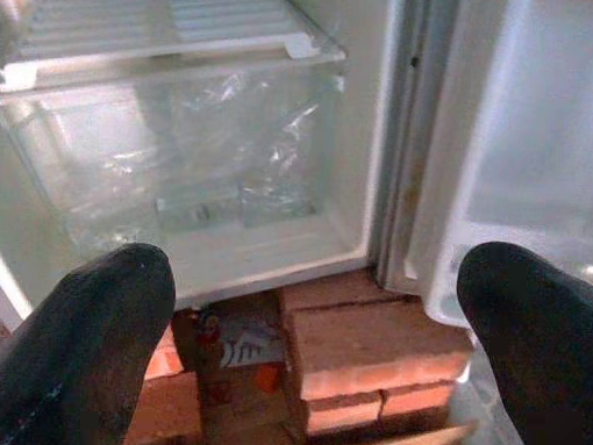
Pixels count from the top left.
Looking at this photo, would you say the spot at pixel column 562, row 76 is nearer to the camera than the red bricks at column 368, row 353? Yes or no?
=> Yes.
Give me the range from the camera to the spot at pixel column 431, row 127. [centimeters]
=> Somewhere near 43.0 centimeters.
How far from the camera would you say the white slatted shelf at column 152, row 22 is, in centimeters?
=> It's 49.6 centimeters away.
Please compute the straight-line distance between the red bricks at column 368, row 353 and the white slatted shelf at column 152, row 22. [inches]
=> 16.9 inches
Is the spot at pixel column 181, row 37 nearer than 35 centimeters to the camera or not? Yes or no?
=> No.
